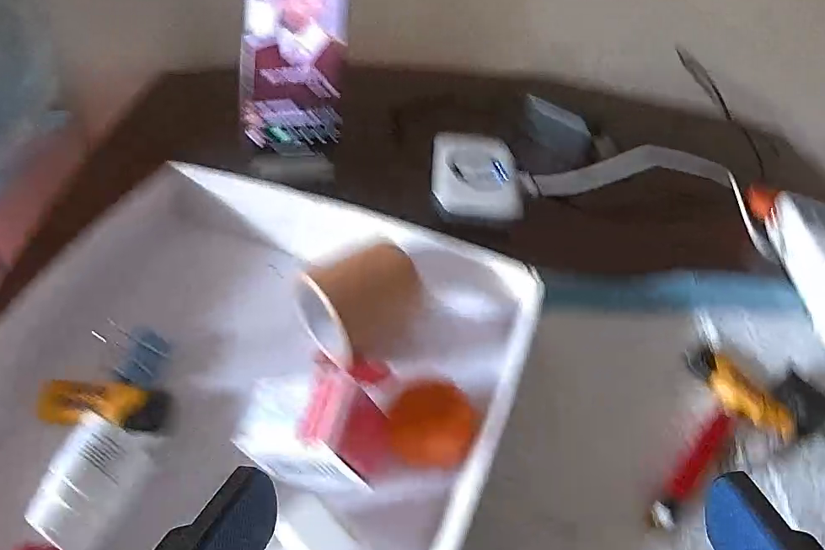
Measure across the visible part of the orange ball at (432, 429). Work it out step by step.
Actual size ≈ 3.7 cm
Opposite edges: (432, 380), (432, 467)
Size in pixels = 467 − 380 = 87 px
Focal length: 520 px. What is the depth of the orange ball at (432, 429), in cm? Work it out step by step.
Depth = focal length × actual size / size in pixels = 520 × 3.7 / 87 = 22.1 cm
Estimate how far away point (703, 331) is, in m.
0.321
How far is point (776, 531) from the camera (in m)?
0.082
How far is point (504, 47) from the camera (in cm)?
56.6
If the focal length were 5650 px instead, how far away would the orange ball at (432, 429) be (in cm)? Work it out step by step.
Depth = focal length × actual size / size in pixels = 5650 × 3.7 / 87 = 240.3 cm
